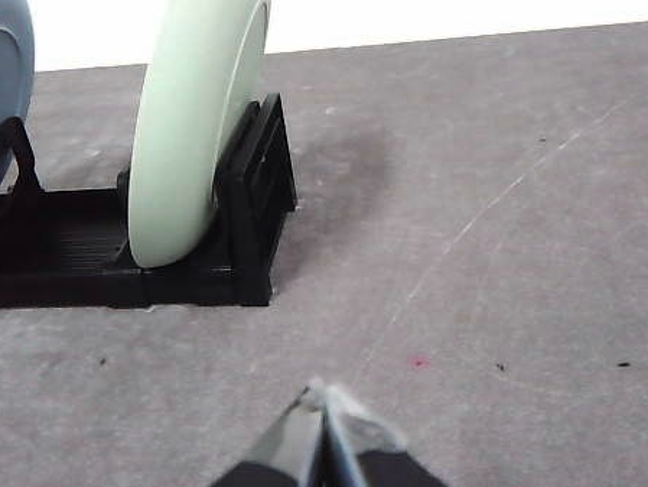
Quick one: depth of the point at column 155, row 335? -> ~0.346 m
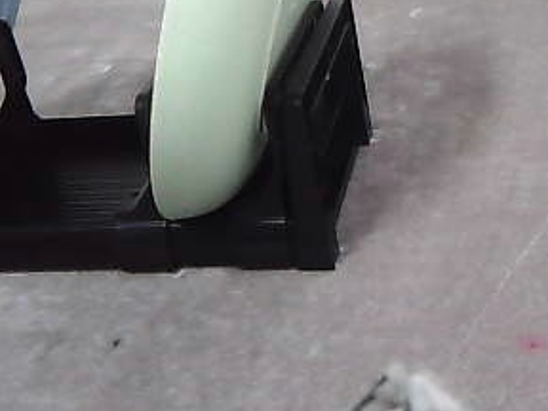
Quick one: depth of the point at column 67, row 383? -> ~0.333 m
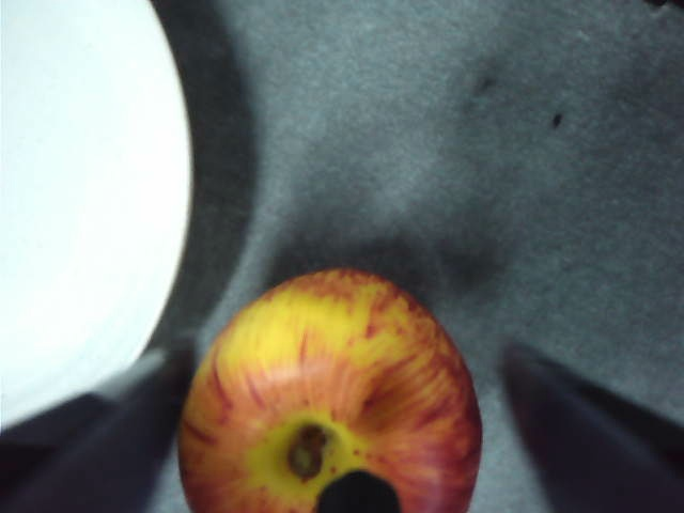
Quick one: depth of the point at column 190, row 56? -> ~0.158 m
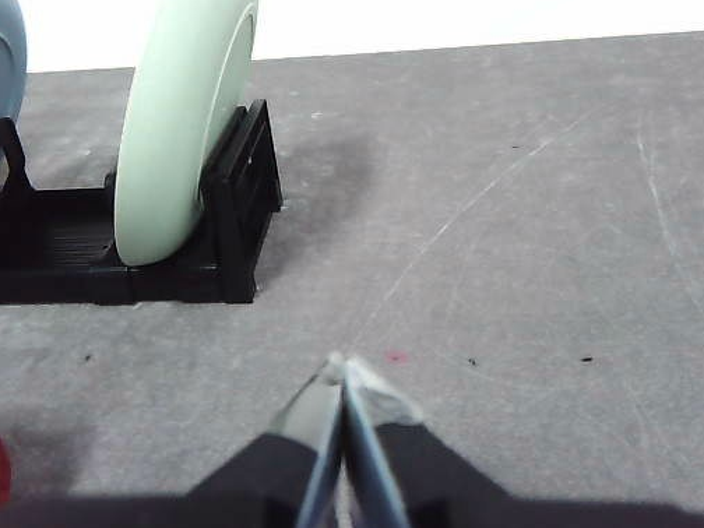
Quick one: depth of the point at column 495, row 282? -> ~0.358 m
